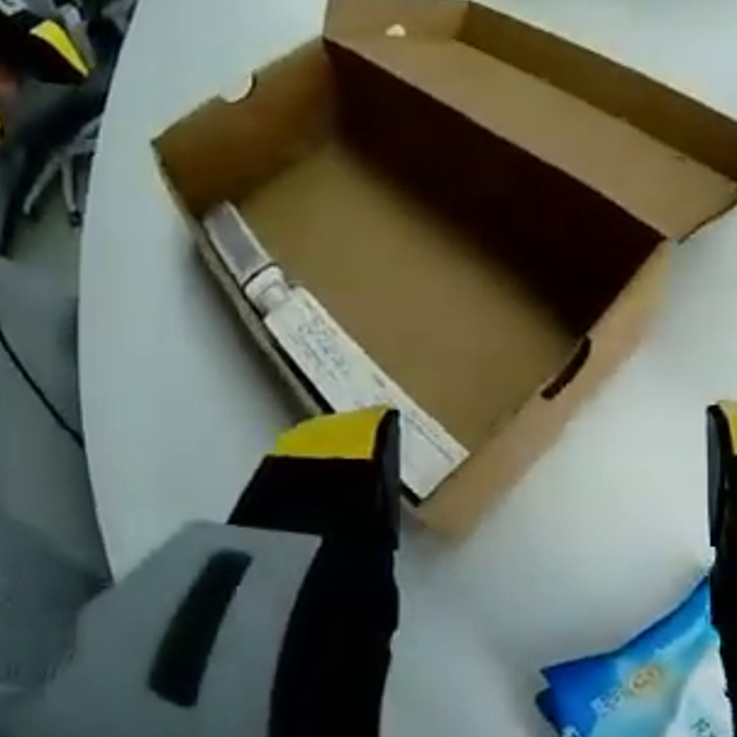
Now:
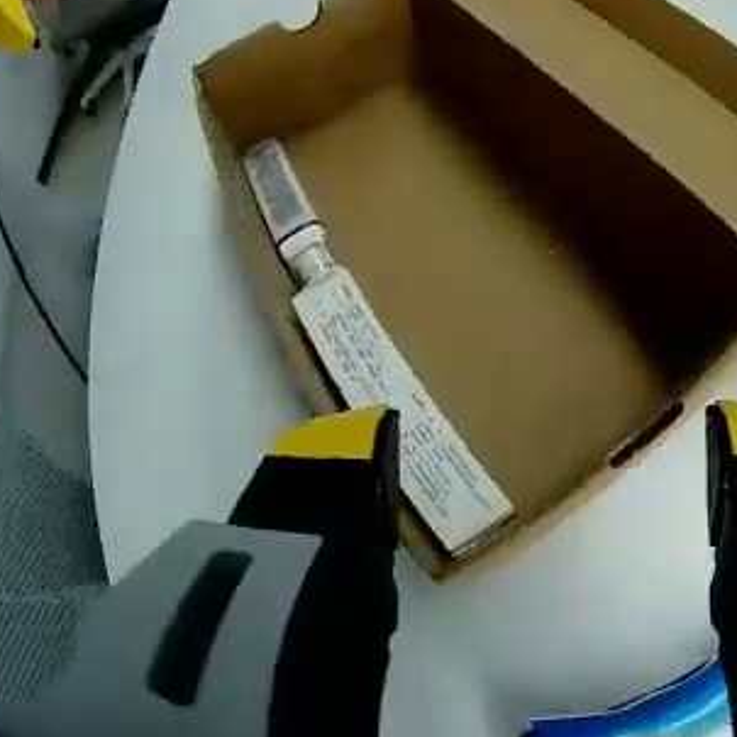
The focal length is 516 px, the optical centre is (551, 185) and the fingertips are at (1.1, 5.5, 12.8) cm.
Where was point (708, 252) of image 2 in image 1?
[603, 228]
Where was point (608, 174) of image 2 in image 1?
[513, 182]
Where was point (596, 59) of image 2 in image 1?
[496, 93]
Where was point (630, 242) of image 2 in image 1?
[540, 236]
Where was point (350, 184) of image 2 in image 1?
[298, 231]
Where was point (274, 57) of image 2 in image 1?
[220, 126]
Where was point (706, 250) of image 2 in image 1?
[601, 227]
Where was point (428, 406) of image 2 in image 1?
[386, 382]
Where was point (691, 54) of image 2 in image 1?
[579, 77]
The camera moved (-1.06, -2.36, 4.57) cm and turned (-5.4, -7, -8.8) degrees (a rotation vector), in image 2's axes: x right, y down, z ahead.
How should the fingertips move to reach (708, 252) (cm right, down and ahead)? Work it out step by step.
Match in image 1: (603, 228)
Lens distortion: small
Corrected for the turn = (603, 228) rotated by (5.4, 7, 8.8) degrees = (664, 192)
Shift in y = 192 - 252 = -60 px
Pixels from centre = 192 - 185 = 7 px
Depth = (focal length × move down - pixels from centre × move ahead) / shift = (516 × (-2.36) - 7 × 4.57) / (-60) = (-1217.76 - 31.99) / (-60) = -1249.75 / (-60) = 20.8 cm
Right of the camera ≈ 6.6 cm
Down from the camera ≈ 2.8 cm
Offset = (right, down, depth) - fingertips = (6.6, 2.8, 20.8) - (1.1, 5.5, 12.8) = (5.5, -2.7, 8.0) cm
Would closing now pinch that exact spot? no
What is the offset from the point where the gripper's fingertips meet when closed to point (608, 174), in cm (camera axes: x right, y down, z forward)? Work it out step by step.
Match in image 1: (513, 182)
Lens distortion: small
Corrected for the turn = (513, 182) rotated by (5.4, 7, 8.8) degrees = (581, 132)
Shift in y = 132 - 174 = -42 px
Pixels from centre = 132 - 185 = -53 px
Depth = (focal length × move down - pixels from centre × move ahead) / shift = (516 × (-2.36) - (-53) × 4.57) / (-42) = (-1217.76 - (-242.21)) / (-42) = -975.55 / (-42) = 23.2 cm
Right of the camera = (x - centre x) × depth / focal length = (608 - 551) × 23.2 / 516 = 2.6 cm
Down from the camera = (y - centre y) × depth / focal length = (174 - 185) × 23.2 / 516 = -0.5 cm
Offset = (right, down, depth) - fingertips = (2.6, -0.5, 23.2) - (1.1, 5.5, 12.8) = (1.5, -6.0, 10.4) cm
Would closing now pinch that exact spot? no
